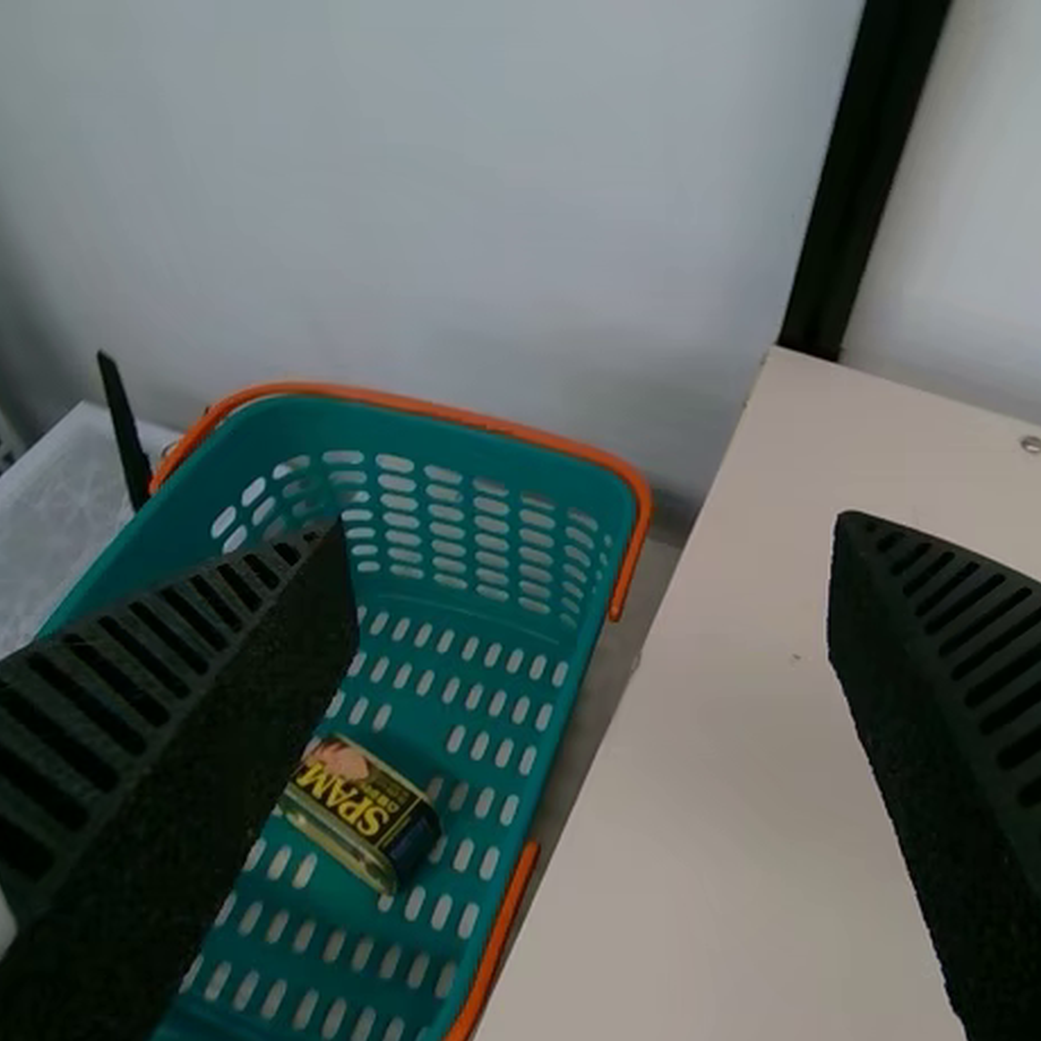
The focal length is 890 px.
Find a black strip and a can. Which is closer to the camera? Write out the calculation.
Black strip: at (899, 35), depth: about 41.5 cm
Can: at (360, 809), depth: about 53.0 cm
Depths: 41.5 < 53.0
Closer to the camera: black strip
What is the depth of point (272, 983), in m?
0.516
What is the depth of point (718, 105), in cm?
51.2
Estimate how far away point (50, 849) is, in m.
0.073
